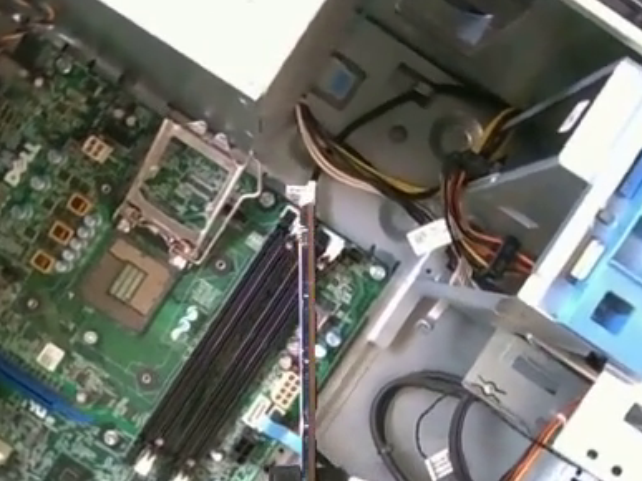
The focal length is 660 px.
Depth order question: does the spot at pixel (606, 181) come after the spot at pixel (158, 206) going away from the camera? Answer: nope
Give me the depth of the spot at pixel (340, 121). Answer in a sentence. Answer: I'd say 37.2 cm.
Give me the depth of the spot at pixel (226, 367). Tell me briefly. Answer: Approximately 34.9 cm.
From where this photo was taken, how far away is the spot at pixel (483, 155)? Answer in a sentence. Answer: The camera is 33.1 cm from the spot at pixel (483, 155).
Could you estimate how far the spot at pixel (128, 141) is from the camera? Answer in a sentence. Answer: I'd estimate 35.2 cm.
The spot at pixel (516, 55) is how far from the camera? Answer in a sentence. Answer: I'd say 29.1 cm.
